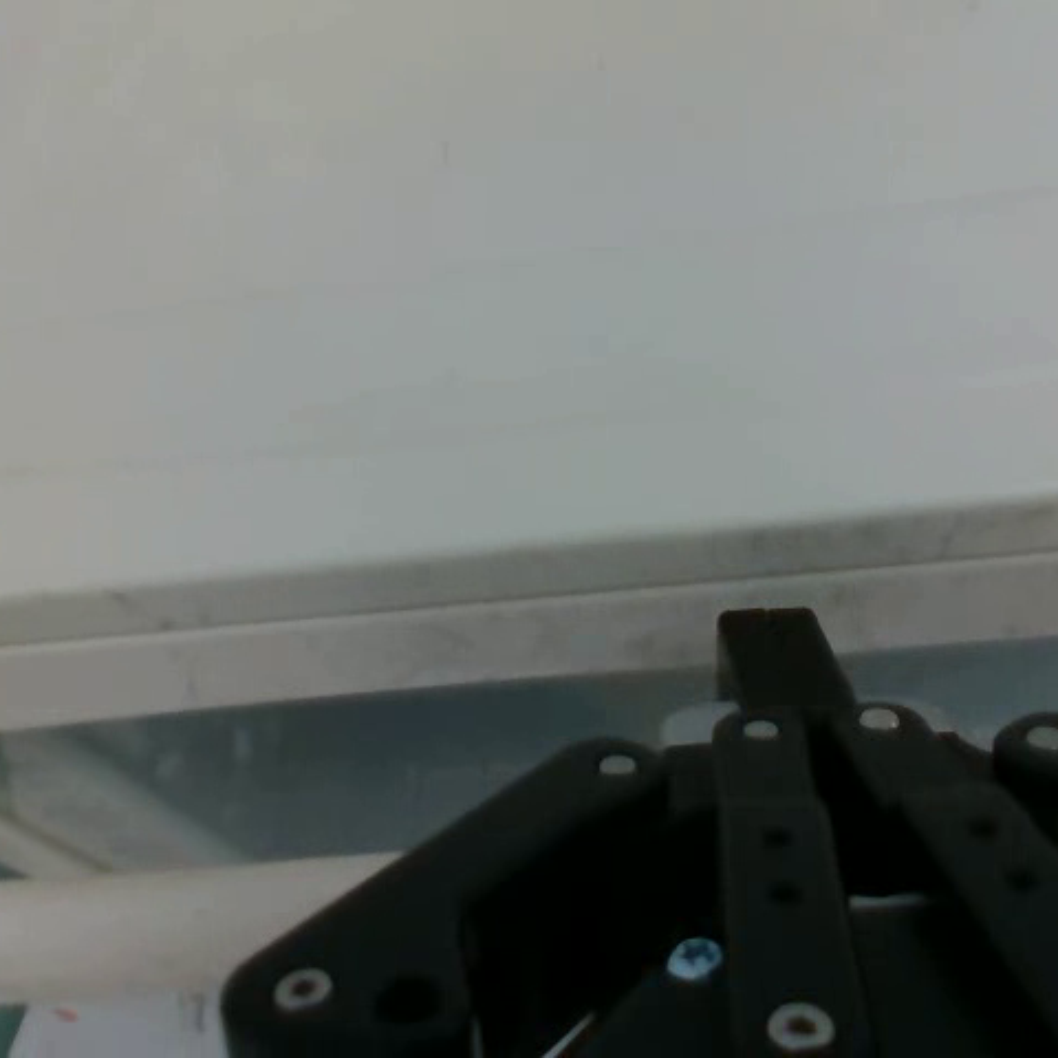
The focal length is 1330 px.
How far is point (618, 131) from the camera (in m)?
0.230
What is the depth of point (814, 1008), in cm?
9.7
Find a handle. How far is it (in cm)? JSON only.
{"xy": [87, 937], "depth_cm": 19.6}
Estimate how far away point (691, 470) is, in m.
0.197
